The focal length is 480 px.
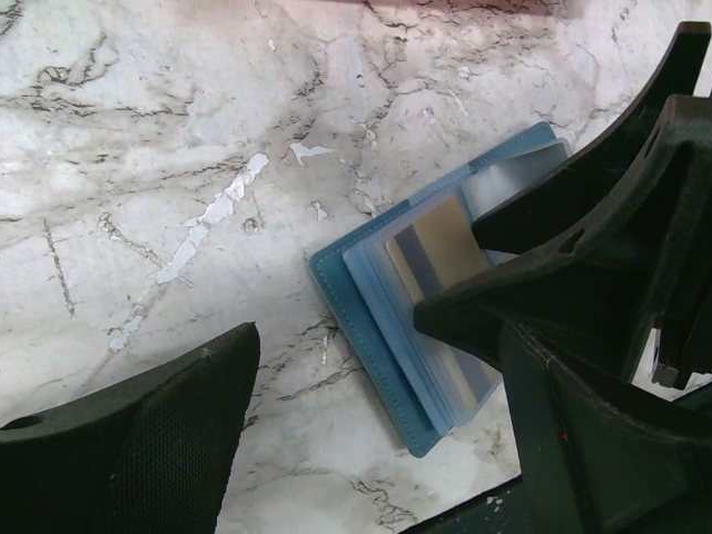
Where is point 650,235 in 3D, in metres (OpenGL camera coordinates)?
(0.074, 0.008, -0.114)

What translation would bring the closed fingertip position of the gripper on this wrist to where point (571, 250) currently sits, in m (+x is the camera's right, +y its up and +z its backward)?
(0.052, 0.025, 0.020)

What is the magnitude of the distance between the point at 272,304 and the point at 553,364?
0.123 metres

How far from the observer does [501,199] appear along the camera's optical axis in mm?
237

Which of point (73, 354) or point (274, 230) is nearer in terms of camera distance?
point (73, 354)

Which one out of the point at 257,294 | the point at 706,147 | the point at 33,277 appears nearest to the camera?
the point at 706,147

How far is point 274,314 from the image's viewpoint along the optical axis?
0.649 feet

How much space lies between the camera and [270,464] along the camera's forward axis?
0.195m

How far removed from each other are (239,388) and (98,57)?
0.127 m

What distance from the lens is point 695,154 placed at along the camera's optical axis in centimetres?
9.2

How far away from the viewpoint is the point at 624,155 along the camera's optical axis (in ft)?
0.591

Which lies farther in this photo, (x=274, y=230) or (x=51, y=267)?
(x=274, y=230)

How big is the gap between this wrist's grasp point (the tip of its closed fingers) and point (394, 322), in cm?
4.8

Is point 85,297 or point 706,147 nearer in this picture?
point 706,147

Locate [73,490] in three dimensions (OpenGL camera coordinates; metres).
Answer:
(-0.038, -0.030, -0.068)

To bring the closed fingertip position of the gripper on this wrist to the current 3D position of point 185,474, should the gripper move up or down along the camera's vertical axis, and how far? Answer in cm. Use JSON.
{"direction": "down", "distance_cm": 2.2}

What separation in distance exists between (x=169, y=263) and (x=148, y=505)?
0.110 m

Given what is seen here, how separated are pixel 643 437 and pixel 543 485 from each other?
0.164ft

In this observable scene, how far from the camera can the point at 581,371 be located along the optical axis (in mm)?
96

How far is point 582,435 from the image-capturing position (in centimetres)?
8.2

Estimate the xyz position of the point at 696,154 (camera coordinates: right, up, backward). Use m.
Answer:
(0.070, 0.023, -0.092)

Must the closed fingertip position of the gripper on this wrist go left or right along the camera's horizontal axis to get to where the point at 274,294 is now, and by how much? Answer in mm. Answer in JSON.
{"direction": "left", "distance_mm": 40}

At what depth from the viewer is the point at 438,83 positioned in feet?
0.772

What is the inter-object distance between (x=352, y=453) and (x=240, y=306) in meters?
0.081

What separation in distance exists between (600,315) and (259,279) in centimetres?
12.5

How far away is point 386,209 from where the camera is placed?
0.221 m

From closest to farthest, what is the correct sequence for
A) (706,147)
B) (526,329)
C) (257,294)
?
(706,147), (526,329), (257,294)
